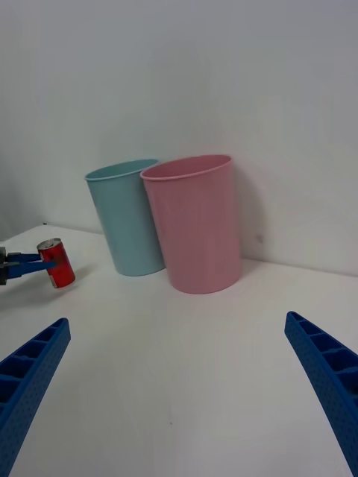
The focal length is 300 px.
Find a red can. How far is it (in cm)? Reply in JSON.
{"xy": [63, 273], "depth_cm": 63.7}
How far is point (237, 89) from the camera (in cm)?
48.8
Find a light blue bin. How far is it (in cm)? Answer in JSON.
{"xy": [123, 209], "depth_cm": 56.6}
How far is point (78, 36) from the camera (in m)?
0.634
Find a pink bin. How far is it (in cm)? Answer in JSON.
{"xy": [194, 212], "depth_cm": 46.4}
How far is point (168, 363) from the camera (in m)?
0.404
